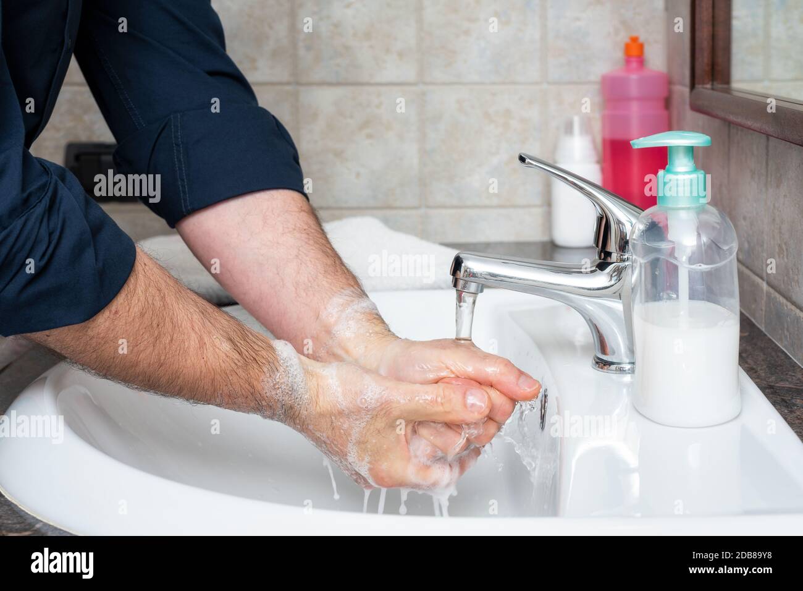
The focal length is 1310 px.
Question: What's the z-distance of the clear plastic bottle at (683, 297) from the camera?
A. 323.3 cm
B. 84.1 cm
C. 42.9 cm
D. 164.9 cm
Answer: B. 84.1 cm

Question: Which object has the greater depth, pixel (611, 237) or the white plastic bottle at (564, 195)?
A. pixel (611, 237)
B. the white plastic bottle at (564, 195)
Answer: B. the white plastic bottle at (564, 195)

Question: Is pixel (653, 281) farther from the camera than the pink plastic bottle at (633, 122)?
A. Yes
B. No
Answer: B. No

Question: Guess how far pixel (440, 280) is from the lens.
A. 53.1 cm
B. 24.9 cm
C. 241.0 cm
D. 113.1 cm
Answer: D. 113.1 cm

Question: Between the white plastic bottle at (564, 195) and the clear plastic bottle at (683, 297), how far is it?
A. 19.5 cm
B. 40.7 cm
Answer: B. 40.7 cm

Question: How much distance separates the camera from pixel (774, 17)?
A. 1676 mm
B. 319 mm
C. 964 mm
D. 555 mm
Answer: C. 964 mm

